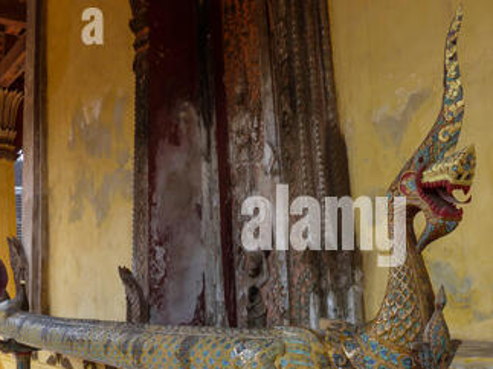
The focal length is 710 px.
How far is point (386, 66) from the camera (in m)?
3.917
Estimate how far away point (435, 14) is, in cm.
365.0
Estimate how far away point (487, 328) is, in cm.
342.2
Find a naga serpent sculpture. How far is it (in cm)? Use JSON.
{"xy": [290, 351], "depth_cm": 266.0}
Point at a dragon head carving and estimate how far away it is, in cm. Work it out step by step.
Pixel: (440, 157)
Edges: (422, 249), (461, 11)
Apparent span = √((461 − 422)² + (249 − 11)²) = 241 px
Physical span ≈ 81.8 cm
Distance = focal length × physical span ÷ apparent span = 710 × 81.8 ÷ 241 = 241.0 cm
